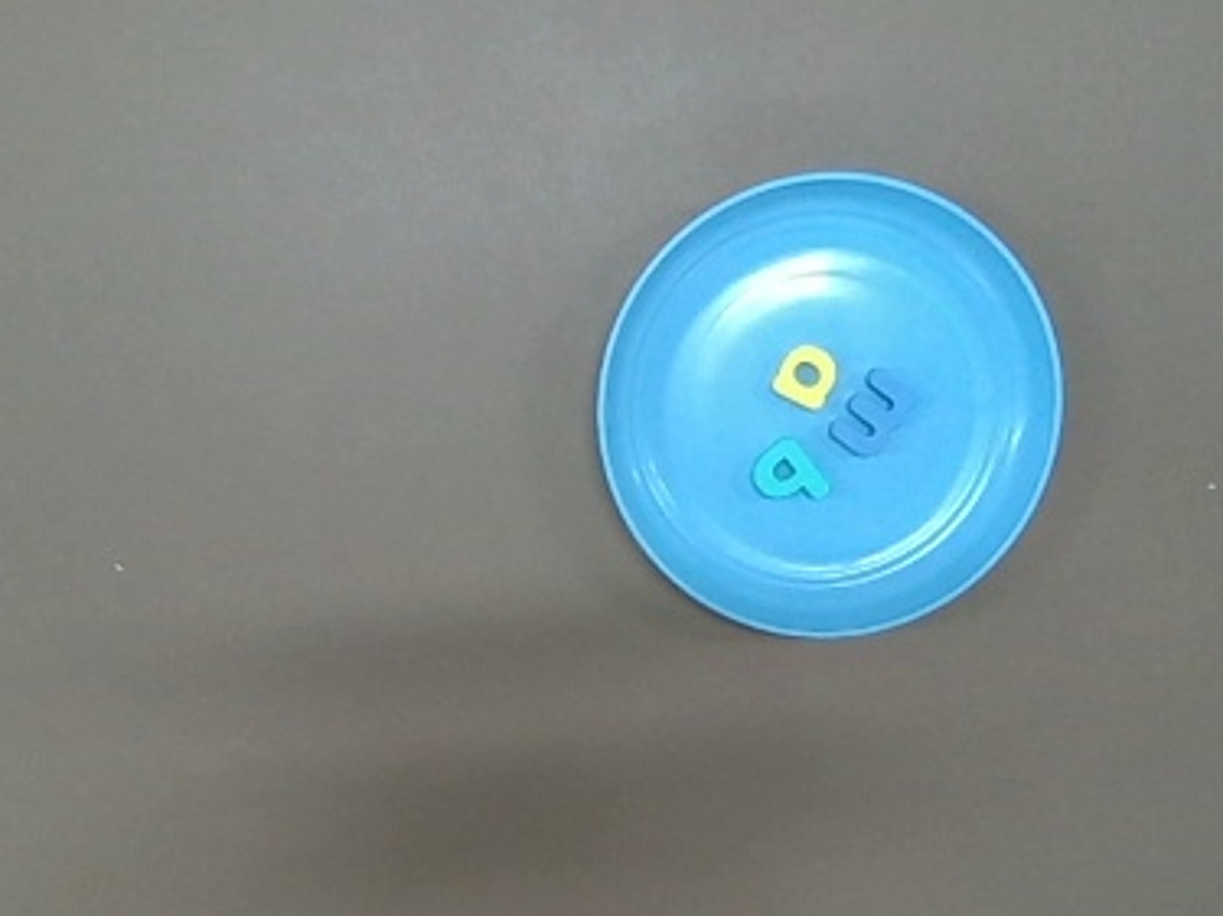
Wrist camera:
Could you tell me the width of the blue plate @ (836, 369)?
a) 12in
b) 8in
b
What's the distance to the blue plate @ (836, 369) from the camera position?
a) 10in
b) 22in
b
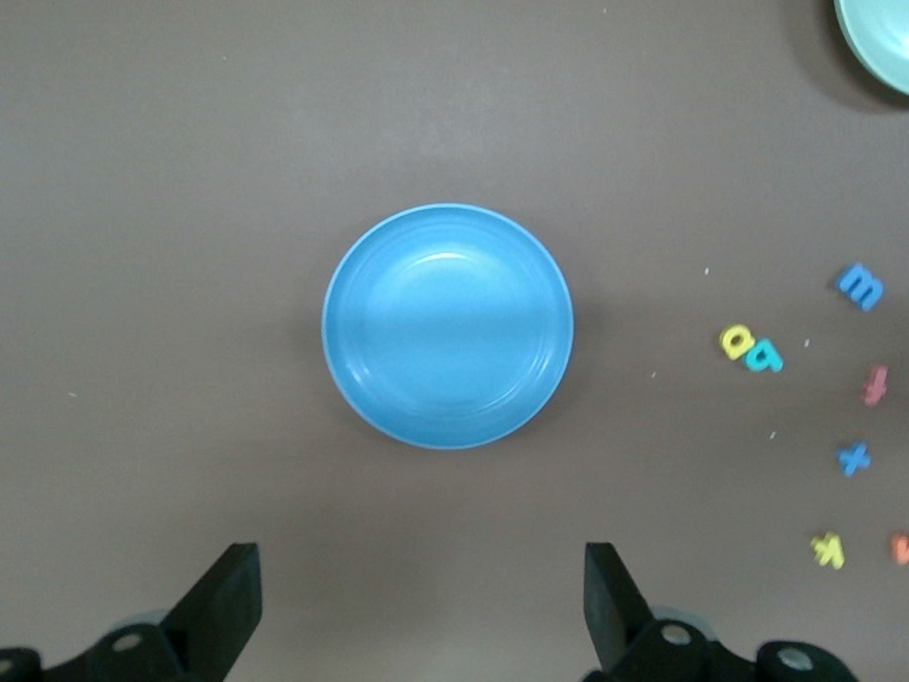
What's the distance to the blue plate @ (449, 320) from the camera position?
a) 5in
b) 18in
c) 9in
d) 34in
b
